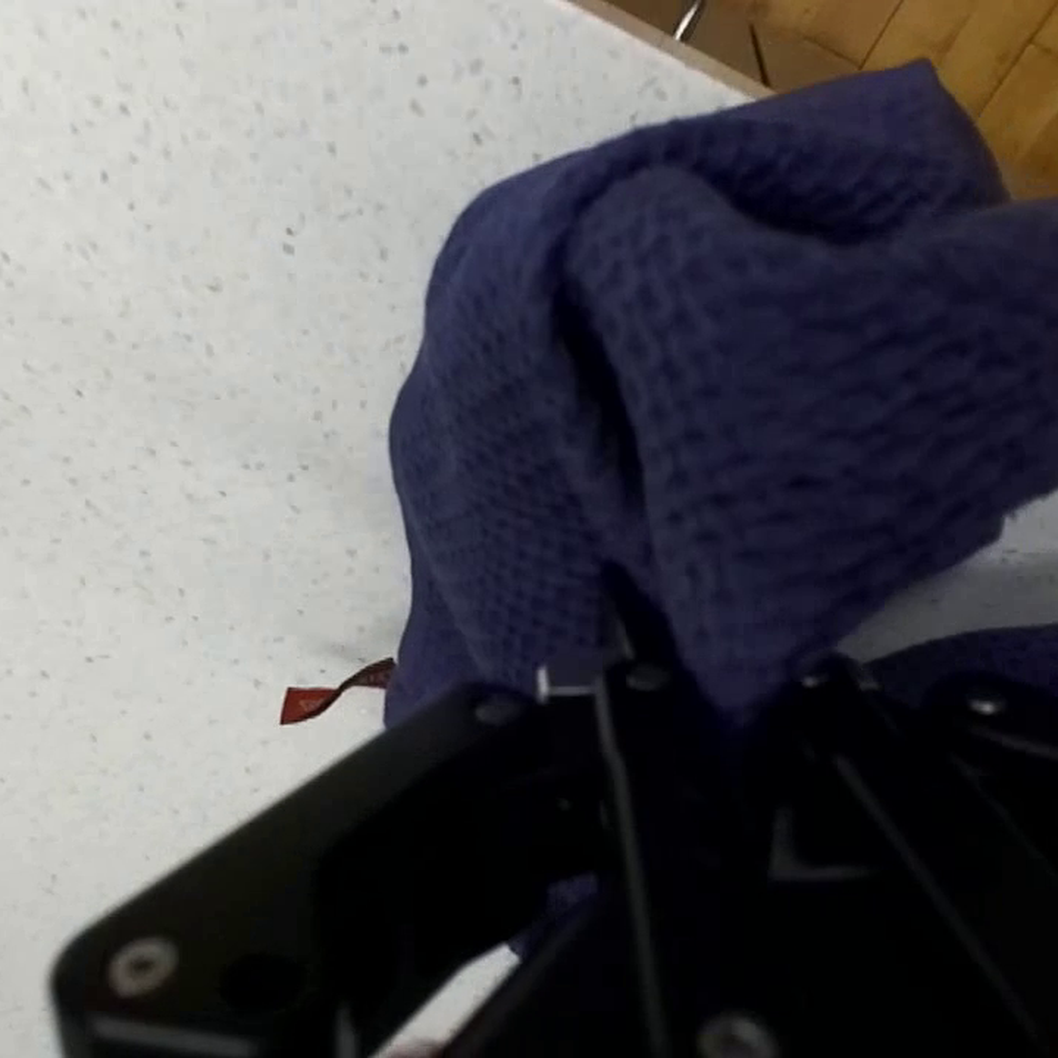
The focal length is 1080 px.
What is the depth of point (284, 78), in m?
0.24
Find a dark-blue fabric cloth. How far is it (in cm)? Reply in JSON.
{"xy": [785, 350], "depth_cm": 10.9}
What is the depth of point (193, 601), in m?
0.32
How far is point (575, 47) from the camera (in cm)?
22.6
